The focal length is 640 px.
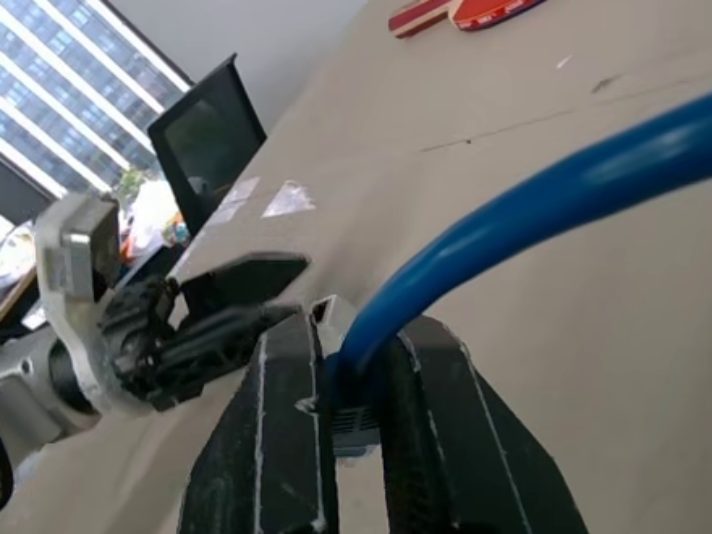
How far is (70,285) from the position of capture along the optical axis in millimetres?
293

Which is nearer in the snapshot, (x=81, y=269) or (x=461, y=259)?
(x=461, y=259)

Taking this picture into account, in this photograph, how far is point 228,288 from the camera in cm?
34.9

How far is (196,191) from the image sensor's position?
1217 millimetres

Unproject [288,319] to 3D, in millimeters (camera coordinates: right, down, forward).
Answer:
(-10, 7, 91)

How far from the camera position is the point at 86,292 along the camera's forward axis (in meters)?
0.298

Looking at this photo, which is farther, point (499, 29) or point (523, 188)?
point (499, 29)

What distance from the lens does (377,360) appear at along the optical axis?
8.0 centimetres

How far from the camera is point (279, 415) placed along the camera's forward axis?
0.222 ft

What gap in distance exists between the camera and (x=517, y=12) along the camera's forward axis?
463mm

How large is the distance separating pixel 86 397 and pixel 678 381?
0.263 m

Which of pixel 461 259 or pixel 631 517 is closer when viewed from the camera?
pixel 461 259

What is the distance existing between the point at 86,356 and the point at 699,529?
0.835 feet

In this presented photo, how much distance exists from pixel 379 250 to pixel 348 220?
0.207ft

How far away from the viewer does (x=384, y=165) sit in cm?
45.1

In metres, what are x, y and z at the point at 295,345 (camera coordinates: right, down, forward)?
(-0.008, 0.010, 0.082)

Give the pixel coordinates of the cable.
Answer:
(584, 175)

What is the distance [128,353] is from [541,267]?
0.192m
